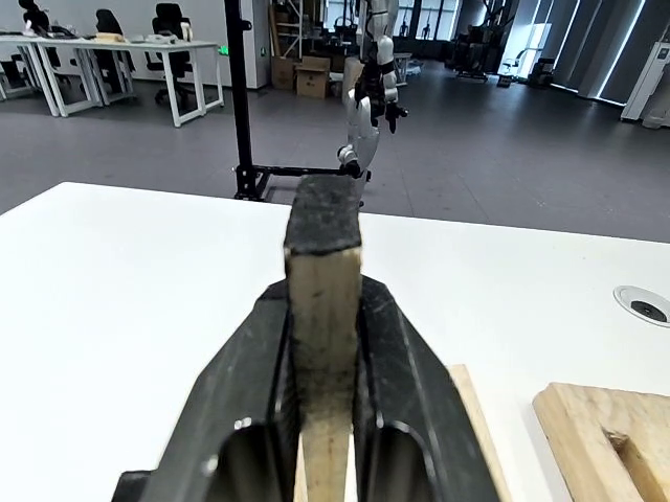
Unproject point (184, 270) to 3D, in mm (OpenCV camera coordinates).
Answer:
(-143, 2, 303)

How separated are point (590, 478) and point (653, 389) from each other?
0.128m

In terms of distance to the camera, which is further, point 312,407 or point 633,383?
point 633,383

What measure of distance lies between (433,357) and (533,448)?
0.612 ft

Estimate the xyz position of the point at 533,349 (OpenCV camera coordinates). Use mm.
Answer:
(159, 66, 255)

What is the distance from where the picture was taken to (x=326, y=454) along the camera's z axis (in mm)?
84

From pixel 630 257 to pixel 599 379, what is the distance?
0.757 feet

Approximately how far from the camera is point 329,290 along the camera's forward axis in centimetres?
5.8

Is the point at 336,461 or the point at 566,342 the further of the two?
the point at 566,342

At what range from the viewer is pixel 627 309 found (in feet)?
0.998

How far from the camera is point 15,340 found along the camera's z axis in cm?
22.7

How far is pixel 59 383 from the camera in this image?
0.669 feet

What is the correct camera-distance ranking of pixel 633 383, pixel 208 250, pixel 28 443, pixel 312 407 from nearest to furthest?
pixel 312 407 → pixel 28 443 → pixel 633 383 → pixel 208 250

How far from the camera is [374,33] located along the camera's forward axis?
1.257 metres

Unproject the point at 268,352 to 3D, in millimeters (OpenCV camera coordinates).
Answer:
(-13, 17, 63)

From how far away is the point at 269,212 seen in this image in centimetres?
39.8

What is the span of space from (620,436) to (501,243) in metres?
0.246

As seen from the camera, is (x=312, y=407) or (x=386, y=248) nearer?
(x=312, y=407)

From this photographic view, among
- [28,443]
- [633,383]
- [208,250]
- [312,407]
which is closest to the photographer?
[312,407]

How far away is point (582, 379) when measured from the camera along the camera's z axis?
23.6 cm

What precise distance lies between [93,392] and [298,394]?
0.202 metres

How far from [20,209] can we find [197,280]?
26.3 centimetres

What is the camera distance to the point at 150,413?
0.634 ft
